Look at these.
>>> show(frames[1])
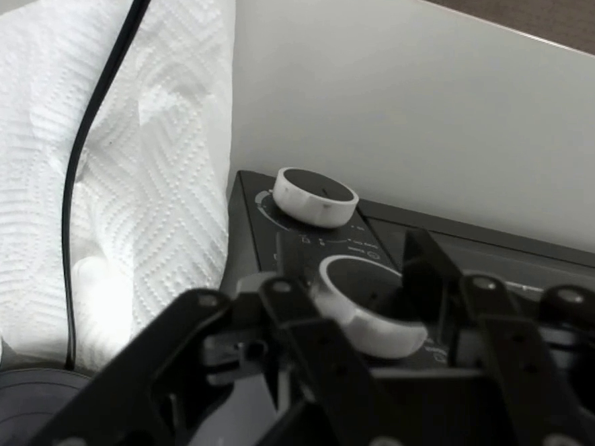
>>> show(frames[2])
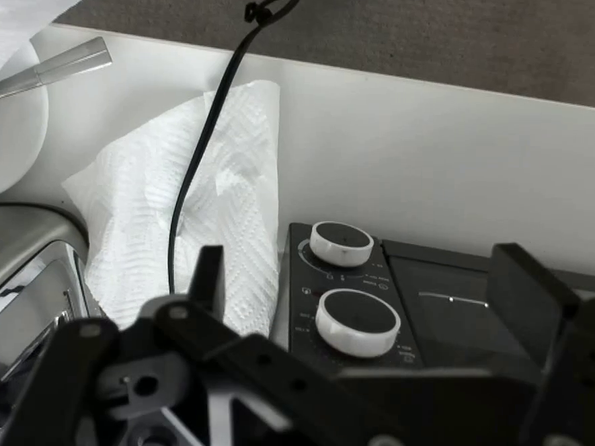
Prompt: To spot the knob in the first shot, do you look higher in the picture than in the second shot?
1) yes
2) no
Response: 1)

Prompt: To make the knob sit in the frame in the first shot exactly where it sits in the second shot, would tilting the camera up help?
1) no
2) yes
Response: 2)

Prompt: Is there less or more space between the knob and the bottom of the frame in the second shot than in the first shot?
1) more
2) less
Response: 2)

